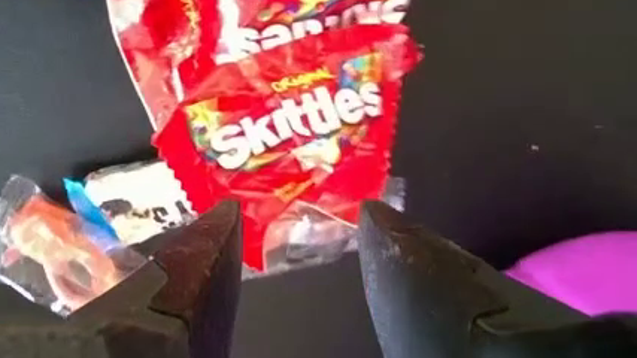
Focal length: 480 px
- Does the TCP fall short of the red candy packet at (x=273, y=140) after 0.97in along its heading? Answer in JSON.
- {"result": true}
